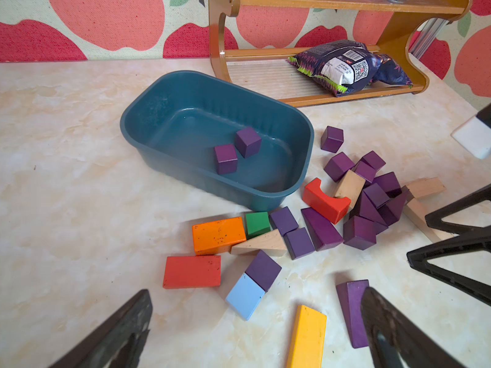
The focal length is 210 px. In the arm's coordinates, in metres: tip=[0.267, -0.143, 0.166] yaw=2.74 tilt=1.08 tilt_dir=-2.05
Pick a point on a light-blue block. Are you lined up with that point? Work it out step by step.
Light-blue block: at (246, 295)
Where the gripper would land if it went straight down: (232, 317)
Error right in the picture ≈ 0.010 m
Error up in the picture ≈ 0.016 m
Picture right, in the arm's axes = (cos(yaw), sin(yaw)) = (cos(2.74), sin(2.74)) = (-0.920, 0.391)
Picture up, in the arm's axes = (-sin(yaw), cos(yaw)) = (-0.391, -0.920)
Move = error right × picture right + error up × picture up = 0.010 × (-0.920, 0.391) + 0.016 × (-0.391, -0.920) = (-0.015, -0.011) m
Target = tip + move = (0.267, -0.143) + (-0.015, -0.011) = (0.252, -0.154) m
Distance to move = √((-0.015)² + (-0.011)²) = 0.019 m
Lined up (within 0.02 m)? 0.019 < 0.02, so yes
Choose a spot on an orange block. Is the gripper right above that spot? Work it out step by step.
Orange block: at (217, 235)
Where the gripper would land if it went straight down: (232, 317)
Error right in the picture ≈ -0.024 m
Error up in the picture ≈ 0.074 m
Picture right, in the arm's axes = (cos(yaw), sin(yaw)) = (cos(2.74), sin(2.74)) = (-0.920, 0.391)
Picture up, in the arm's axes = (-sin(yaw), cos(yaw)) = (-0.391, -0.920)
Move = error right × picture right + error up × picture up = -0.024 × (-0.920, 0.391) + 0.074 × (-0.391, -0.920) = (-0.007, -0.077) m
Target = tip + move = (0.267, -0.143) + (-0.007, -0.077) = (0.260, -0.220) m
Distance to move = √((-0.007)² + (-0.077)²) = 0.077 m
Lined up (within 0.02 m)? 0.077 ≥ 0.02, so no
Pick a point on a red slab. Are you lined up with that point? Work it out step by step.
Red slab: at (190, 272)
Where the gripper would land if it went straight down: (232, 317)
Error right in the picture ≈ -0.049 m
Error up in the picture ≈ 0.038 m
Picture right, in the arm's axes = (cos(yaw), sin(yaw)) = (cos(2.74), sin(2.74)) = (-0.920, 0.391)
Picture up, in the arm's axes = (-sin(yaw), cos(yaw)) = (-0.391, -0.920)
Move = error right × picture right + error up × picture up = -0.049 × (-0.920, 0.391) + 0.038 × (-0.391, -0.920) = (0.030, -0.054) m
Target = tip + move = (0.267, -0.143) + (0.030, -0.054) = (0.297, -0.197) m
Distance to move = √(0.030² + (-0.054)²) = 0.062 m
Lined up (within 0.02 m)? 0.062 ≥ 0.02, so no
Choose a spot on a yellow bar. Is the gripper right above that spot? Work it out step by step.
Yellow bar: at (311, 341)
Where the gripper would land if it went straight down: (232, 317)
Error right in the picture ≈ 0.080 m
Error up in the picture ≈ -0.019 m
Picture right, in the arm's axes = (cos(yaw), sin(yaw)) = (cos(2.74), sin(2.74)) = (-0.920, 0.391)
Picture up, in the arm's axes = (-sin(yaw), cos(yaw)) = (-0.391, -0.920)
Move = error right × picture right + error up × picture up = 0.080 × (-0.920, 0.391) + (-0.019) × (-0.391, -0.920) = (-0.066, 0.049) m
Target = tip + move = (0.267, -0.143) + (-0.066, 0.049) = (0.201, -0.094) m
Distance to move = √((-0.066)² + 0.049²) = 0.082 m
Lined up (within 0.02 m)? 0.082 ≥ 0.02, so no
